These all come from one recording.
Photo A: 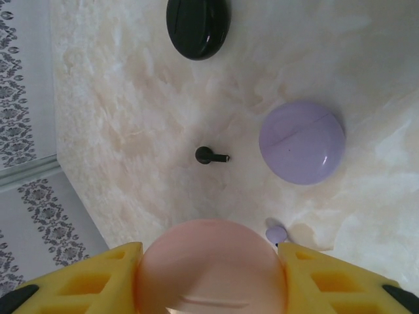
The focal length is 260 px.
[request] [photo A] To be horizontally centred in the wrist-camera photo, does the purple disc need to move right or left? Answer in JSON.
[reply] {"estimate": "left"}
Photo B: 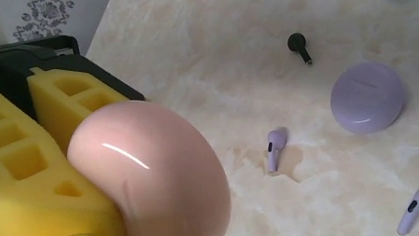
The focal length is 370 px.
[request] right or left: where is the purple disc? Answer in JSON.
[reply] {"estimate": "right"}
